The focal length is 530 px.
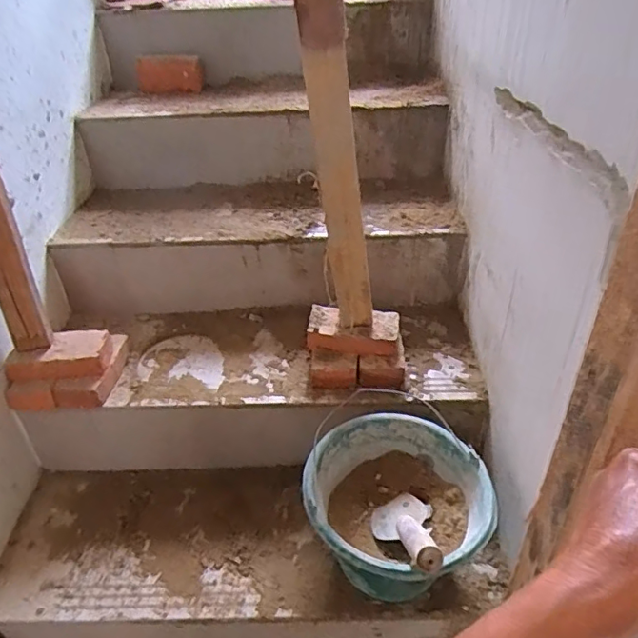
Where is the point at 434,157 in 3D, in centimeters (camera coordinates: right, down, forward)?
(26.0, -36.3, 119.4)

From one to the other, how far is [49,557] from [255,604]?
1.166ft

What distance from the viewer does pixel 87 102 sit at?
119.0 cm

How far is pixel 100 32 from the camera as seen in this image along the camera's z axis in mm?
1223

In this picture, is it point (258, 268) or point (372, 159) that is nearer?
point (258, 268)

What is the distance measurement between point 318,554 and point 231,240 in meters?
0.587

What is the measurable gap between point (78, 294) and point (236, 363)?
355 millimetres

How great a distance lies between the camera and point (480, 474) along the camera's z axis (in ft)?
2.552

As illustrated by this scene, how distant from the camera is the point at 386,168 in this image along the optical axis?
1.200 m

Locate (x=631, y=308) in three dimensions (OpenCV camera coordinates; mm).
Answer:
(239, -8, 407)

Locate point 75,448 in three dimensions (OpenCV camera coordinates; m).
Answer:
(-0.434, 0.230, 0.948)

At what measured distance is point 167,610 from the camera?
789 mm

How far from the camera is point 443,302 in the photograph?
1101 mm

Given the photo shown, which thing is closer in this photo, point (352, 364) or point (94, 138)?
point (352, 364)

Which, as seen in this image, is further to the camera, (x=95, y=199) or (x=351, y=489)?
(x=95, y=199)

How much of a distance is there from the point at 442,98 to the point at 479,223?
0.369 meters

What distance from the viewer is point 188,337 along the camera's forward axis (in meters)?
1.054

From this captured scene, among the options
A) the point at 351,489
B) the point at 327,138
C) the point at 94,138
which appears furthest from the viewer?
the point at 94,138

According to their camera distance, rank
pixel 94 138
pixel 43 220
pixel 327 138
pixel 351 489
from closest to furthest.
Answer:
1. pixel 327 138
2. pixel 351 489
3. pixel 43 220
4. pixel 94 138

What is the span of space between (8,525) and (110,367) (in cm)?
30.0

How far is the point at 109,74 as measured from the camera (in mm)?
1268

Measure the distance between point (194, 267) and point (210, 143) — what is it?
314 millimetres

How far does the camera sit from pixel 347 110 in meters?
0.719
